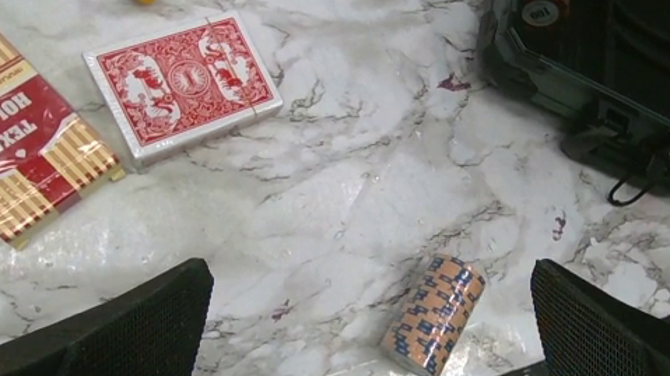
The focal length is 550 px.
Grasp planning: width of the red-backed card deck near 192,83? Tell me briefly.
The red-backed card deck near 192,83 has a width of 0.09 metres.
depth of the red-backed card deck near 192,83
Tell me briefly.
The depth of the red-backed card deck near 192,83 is 0.31 metres.
